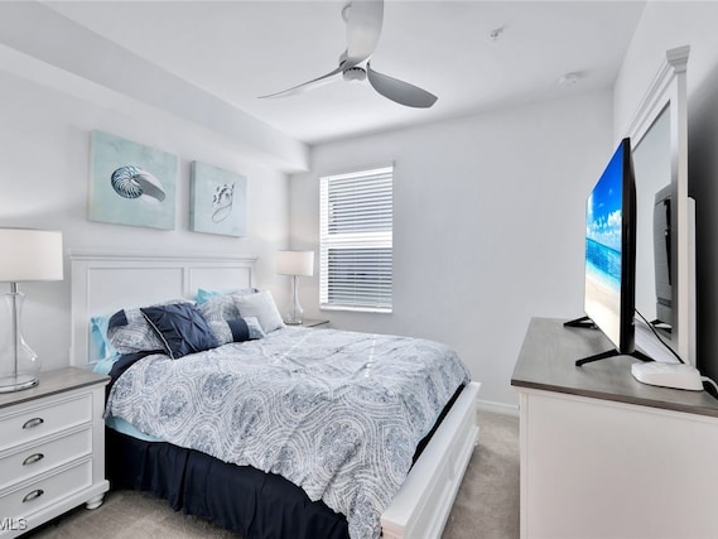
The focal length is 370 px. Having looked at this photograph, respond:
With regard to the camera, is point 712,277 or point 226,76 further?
point 226,76

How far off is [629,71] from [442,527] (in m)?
2.88

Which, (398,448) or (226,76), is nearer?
(398,448)

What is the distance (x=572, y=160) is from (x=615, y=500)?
283 centimetres

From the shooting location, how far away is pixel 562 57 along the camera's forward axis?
254 centimetres

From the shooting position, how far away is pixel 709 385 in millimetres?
1100

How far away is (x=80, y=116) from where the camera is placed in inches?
93.0

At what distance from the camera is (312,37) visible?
2.23 m

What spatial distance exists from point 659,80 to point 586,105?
222 cm

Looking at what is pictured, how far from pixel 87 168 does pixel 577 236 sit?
3724 millimetres

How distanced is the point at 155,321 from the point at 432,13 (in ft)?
8.12

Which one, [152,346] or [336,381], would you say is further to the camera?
[152,346]

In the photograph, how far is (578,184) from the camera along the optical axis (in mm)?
3112

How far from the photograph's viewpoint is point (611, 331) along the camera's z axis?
1312 mm

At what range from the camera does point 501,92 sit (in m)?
3.03

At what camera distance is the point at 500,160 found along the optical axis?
338 centimetres

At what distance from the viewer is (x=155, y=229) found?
9.40ft

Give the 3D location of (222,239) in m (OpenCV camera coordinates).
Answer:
(-1.33, -0.29, 3.50)

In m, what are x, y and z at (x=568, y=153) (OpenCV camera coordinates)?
(1.74, -0.97, 3.14)

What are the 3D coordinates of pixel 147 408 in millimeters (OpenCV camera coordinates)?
(-1169, 763, 1966)

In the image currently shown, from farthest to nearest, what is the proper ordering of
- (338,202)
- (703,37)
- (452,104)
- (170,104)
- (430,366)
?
(338,202) → (452,104) → (170,104) → (430,366) → (703,37)

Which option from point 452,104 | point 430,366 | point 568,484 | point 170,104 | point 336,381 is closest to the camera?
point 568,484

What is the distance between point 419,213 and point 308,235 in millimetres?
1382
